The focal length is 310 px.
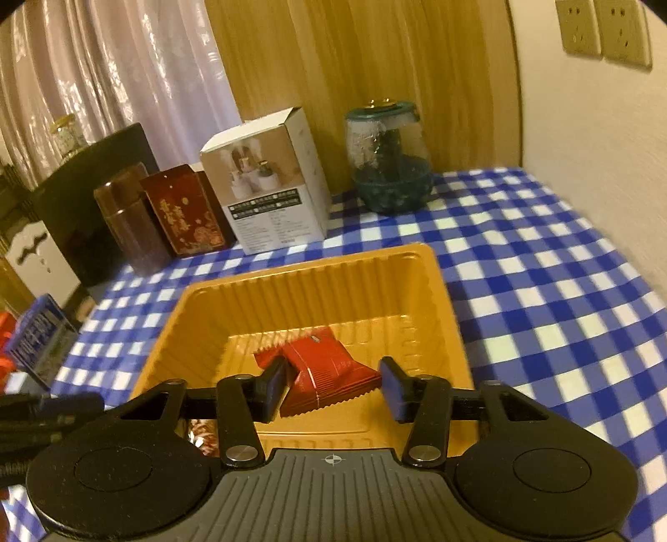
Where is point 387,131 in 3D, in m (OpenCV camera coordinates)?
(0.072, -0.209, 0.375)

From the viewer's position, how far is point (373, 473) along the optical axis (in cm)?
5.2

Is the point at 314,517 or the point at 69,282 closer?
the point at 314,517

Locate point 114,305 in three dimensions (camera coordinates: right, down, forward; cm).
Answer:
(-39.9, 3.0, 46.7)

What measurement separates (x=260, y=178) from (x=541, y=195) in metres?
0.442

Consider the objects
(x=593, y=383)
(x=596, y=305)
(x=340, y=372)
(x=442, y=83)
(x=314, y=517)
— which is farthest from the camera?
(x=442, y=83)

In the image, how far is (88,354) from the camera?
380mm

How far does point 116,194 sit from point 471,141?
64.0cm

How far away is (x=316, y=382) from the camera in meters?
0.133

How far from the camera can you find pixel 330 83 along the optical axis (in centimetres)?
42.7

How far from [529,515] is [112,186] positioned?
60.0 centimetres

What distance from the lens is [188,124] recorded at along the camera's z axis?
1.172 meters

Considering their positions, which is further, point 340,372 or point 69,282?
point 69,282

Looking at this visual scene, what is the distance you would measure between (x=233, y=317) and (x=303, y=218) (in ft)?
0.575

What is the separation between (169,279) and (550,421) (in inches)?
21.48

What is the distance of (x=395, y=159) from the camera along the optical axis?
39.5cm

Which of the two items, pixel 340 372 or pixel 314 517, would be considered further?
pixel 340 372

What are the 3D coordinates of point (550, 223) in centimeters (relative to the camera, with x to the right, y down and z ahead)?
(31.0, -9.3, 36.0)

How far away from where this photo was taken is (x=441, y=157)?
51.3cm

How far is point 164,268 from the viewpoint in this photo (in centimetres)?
51.6

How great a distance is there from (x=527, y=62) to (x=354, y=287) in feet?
1.652

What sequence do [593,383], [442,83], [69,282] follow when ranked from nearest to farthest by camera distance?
[593,383] → [442,83] → [69,282]

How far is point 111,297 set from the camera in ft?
1.618
